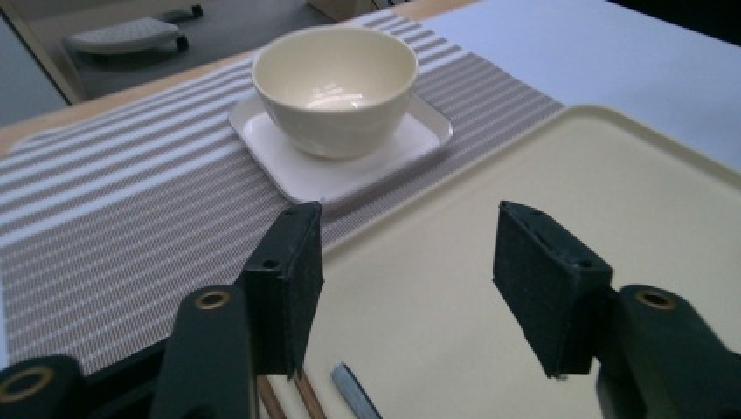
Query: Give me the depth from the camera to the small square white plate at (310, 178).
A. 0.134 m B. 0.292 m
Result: B
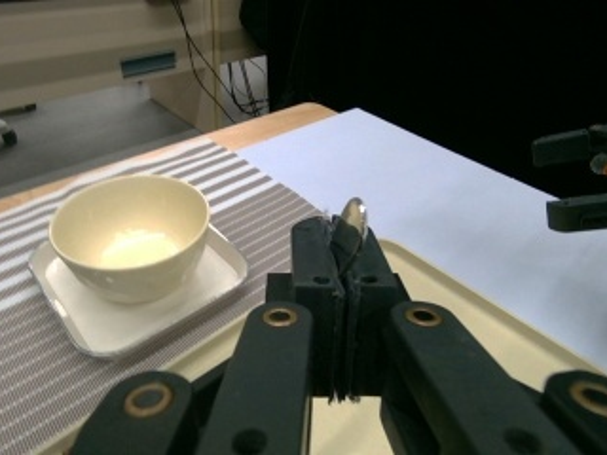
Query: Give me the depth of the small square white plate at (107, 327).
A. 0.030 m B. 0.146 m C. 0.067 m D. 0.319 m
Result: D
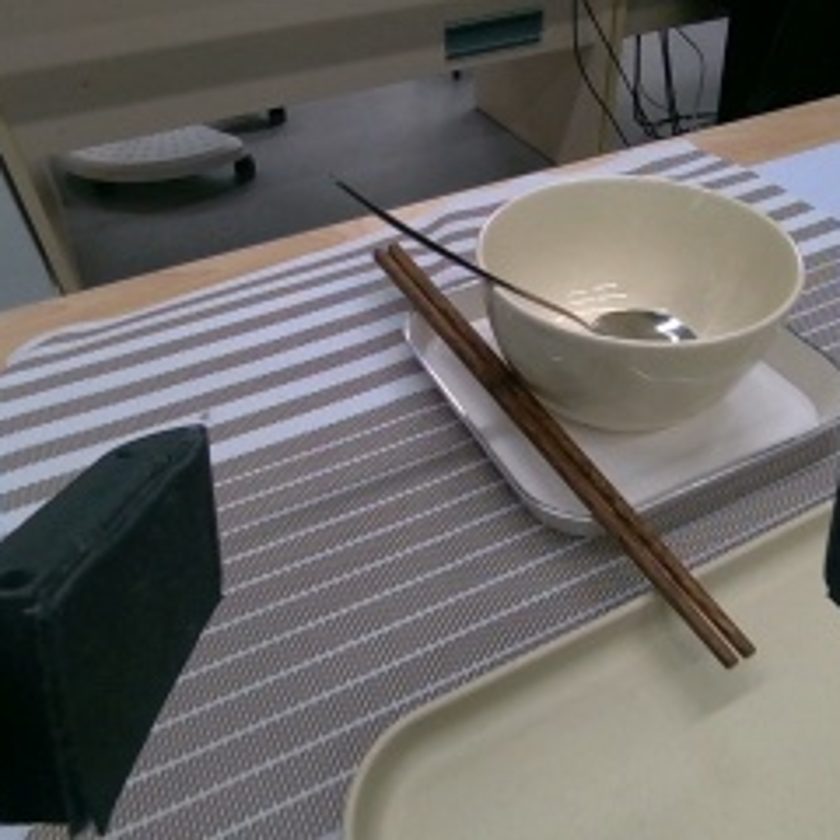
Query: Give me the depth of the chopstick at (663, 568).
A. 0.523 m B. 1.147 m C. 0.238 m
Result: C
